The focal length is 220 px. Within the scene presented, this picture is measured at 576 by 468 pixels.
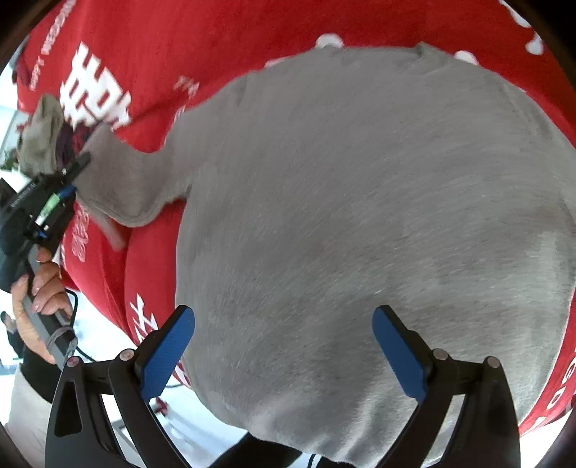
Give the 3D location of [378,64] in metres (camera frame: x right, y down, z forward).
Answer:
(0.089, -0.172, 0.150)

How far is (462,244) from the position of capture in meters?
0.119

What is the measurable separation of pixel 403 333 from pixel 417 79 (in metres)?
0.208

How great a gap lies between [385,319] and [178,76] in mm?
393

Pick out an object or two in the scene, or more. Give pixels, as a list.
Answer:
- grey sweater (360, 198)

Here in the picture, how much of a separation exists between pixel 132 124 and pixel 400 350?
1.804 feet

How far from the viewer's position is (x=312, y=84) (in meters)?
0.174

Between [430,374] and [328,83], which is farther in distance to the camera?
[328,83]

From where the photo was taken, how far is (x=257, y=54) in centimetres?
21.1

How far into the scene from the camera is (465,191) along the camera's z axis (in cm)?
11.9

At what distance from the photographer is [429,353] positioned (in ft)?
0.212

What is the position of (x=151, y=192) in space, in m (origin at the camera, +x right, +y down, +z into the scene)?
(-0.174, -0.066, 0.246)

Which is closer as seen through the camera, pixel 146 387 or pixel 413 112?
pixel 146 387

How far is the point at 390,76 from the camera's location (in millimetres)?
145

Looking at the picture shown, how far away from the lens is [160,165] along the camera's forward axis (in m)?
0.245

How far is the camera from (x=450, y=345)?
0.366 ft

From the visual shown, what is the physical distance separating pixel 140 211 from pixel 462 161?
0.347 metres

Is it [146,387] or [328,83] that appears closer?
[146,387]
